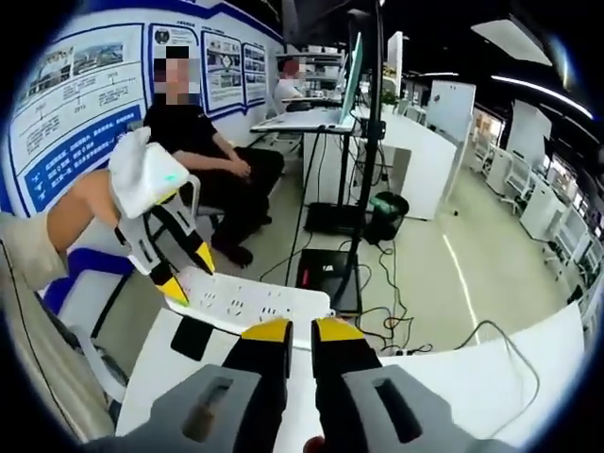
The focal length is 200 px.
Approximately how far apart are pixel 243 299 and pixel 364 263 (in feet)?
3.68

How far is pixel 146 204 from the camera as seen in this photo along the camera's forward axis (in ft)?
0.44

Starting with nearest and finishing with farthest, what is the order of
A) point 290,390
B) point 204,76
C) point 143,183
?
point 143,183 → point 290,390 → point 204,76

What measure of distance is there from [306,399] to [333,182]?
5.002ft

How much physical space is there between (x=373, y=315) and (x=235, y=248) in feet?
2.85

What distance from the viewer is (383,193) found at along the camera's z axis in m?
1.35

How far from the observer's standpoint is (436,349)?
0.74 m

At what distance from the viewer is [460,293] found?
98.5cm

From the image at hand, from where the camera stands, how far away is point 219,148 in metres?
0.98

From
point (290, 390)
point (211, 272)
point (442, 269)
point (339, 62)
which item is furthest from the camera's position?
point (339, 62)

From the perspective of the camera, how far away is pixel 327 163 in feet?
4.77

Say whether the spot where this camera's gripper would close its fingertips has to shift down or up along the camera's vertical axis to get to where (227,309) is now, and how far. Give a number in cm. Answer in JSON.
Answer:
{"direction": "down", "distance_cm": 4.3}

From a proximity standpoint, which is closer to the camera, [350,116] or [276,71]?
[350,116]

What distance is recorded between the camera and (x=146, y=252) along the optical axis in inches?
6.54

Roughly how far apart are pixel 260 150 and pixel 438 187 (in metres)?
1.41

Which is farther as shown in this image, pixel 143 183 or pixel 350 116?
pixel 350 116

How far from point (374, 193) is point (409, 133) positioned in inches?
24.48

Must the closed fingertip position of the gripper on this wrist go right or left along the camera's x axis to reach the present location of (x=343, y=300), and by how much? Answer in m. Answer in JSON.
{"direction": "right", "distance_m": 0.209}

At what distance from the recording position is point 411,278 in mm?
1122

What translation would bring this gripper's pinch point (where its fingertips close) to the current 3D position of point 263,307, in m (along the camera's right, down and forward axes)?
(-0.057, 0.039, 0.098)

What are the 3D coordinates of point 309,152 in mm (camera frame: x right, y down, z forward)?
(56, -573, 1393)

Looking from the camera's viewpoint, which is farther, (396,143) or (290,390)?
(396,143)

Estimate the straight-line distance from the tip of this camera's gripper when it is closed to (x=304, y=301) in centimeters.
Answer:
11.3

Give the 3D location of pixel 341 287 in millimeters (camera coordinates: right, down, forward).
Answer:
(214, 311, 1029)

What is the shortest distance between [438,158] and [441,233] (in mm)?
662

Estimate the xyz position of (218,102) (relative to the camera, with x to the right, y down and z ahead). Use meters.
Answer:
(-1.018, -1.566, 1.920)

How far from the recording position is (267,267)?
4.000 feet
